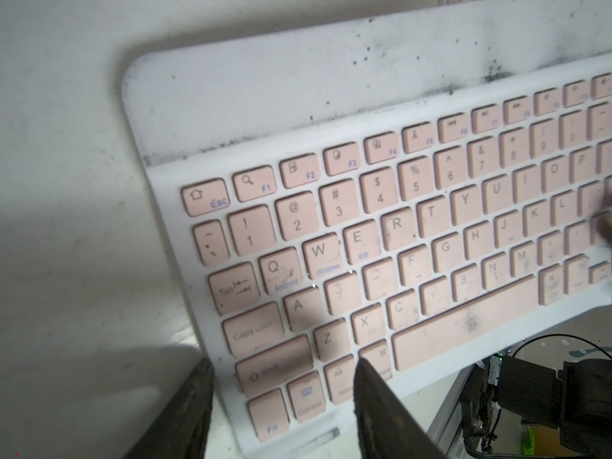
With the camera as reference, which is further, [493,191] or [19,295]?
[493,191]

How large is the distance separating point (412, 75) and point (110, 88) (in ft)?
0.345

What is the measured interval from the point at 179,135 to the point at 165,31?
0.033 metres

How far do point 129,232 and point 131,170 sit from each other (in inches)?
0.70

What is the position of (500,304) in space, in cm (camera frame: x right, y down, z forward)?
(9.4, 3.4, 13.7)

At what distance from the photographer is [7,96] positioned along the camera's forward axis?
0.179ft

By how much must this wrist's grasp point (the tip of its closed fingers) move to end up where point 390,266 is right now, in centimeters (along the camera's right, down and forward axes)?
(4.4, -3.5, 1.6)

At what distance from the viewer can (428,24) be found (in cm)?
10.4

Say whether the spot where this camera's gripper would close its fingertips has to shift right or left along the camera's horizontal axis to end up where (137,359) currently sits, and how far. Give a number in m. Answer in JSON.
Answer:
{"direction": "left", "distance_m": 0.044}

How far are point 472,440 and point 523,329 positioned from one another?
0.258 m

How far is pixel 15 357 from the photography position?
2.26 inches

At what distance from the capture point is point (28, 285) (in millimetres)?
59

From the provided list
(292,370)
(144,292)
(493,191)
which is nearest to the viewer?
(144,292)

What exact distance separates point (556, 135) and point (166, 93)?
17.1cm

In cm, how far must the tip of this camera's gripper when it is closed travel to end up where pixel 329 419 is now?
3.3

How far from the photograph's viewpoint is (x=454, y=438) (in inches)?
11.86

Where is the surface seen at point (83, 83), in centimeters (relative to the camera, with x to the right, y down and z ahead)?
(-6.2, -3.8, 6.5)

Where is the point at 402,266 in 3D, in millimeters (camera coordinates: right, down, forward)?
(40, 14, 114)

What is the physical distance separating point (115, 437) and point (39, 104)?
0.090 meters

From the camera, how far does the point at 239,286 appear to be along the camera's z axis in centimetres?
8.7

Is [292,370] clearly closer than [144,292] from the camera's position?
No

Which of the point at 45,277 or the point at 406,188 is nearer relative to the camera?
the point at 45,277

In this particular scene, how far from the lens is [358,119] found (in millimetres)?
98

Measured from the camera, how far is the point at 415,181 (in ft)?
0.359

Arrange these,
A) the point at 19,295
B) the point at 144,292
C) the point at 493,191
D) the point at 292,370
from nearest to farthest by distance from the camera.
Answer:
the point at 19,295, the point at 144,292, the point at 292,370, the point at 493,191

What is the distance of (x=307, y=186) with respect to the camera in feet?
0.308

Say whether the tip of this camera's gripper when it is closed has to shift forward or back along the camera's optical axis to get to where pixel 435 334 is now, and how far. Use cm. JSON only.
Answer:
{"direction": "forward", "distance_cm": 2.8}
